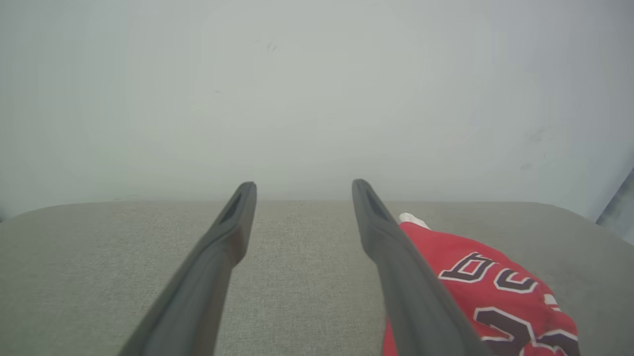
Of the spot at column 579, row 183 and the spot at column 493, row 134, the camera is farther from the spot at column 579, row 183.
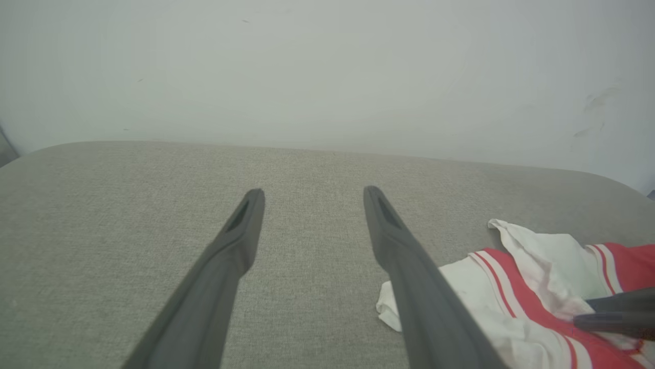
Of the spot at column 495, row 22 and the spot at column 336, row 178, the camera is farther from the spot at column 495, row 22.
